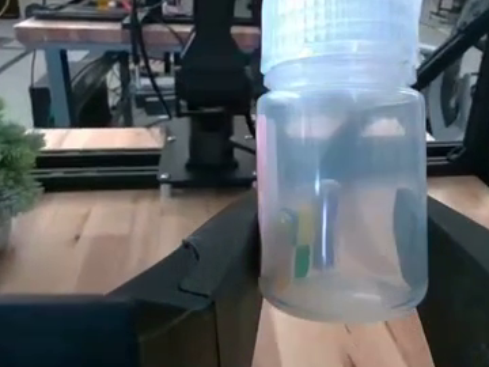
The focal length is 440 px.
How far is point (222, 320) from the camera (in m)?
0.06
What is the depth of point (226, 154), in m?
0.54
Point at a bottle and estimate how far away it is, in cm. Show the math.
Location: (340, 109)
Endpoints: (258, 147), (425, 144)
Size in the image = sqrt((425 - 258)^2 + (147 - 144)^2) = 167 px
Real size: about 3.3 cm
Distance = focal length * real size / size in the image = 440 * 3.3 / 167 = 8.7 cm
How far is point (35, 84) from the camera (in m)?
1.78
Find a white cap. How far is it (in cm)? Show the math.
Location: (336, 10)
Endpoints: (263, 21), (414, 18)
Size in the image = sqrt((414 - 263)^2 + (21 - 18)^2) = 151 px
Real size: about 3.0 cm
Distance = focal length * real size / size in the image = 440 * 3.0 / 151 = 8.7 cm
